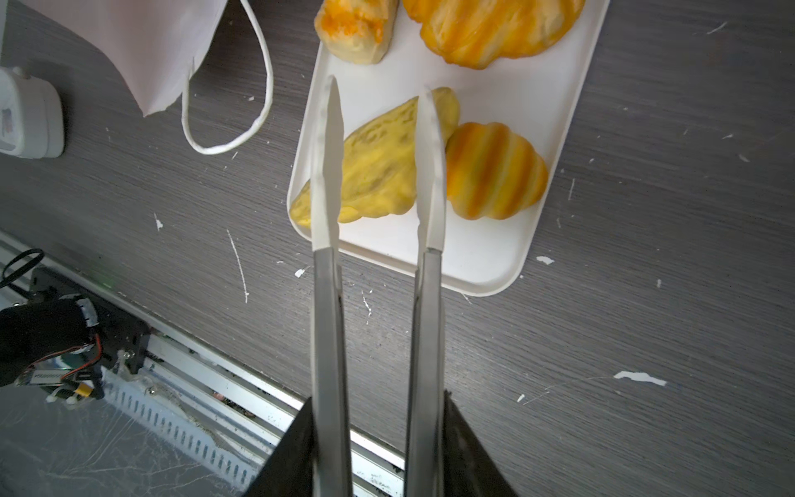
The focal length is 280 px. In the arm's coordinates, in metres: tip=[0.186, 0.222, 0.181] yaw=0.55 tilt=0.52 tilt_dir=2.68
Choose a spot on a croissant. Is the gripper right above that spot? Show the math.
Croissant: pixel (495, 172)
Going straight down, the gripper lands at: (430, 303)
Error right in the image ≈ 0.051 m
Error up in the image ≈ 0.098 m
Image right, in the arm's axes = (cos(yaw), sin(yaw)) = (cos(0.55), sin(0.55)) = (0.853, 0.523)
Image up, in the arm's axes = (-sin(yaw), cos(yaw)) = (-0.523, 0.853)
Move = error right · image right + error up · image up = 0.051 · (0.853, 0.523) + 0.098 · (-0.523, 0.853) = (-0.008, 0.110) m
Goal = tip + move = (0.186, 0.222) + (-0.008, 0.110) = (0.178, 0.332) m
Distance to move = √((-0.008)² + 0.110²) = 0.110 m
Lined up (within 0.02 m)? 0.110 ≥ 0.02, so no
